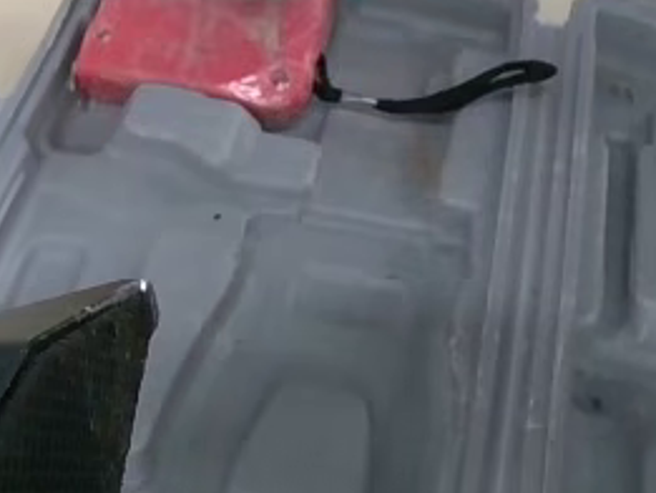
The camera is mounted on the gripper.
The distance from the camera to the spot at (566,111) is 24.2cm.
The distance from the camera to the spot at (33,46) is 28.2cm.
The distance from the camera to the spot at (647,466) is 19.8cm.
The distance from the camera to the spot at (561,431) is 19.5cm.
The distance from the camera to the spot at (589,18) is 25.8cm.
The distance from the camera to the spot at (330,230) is 23.5cm.
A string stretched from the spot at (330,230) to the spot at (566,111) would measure 6.6cm.
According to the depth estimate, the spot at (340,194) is 24.0cm from the camera.
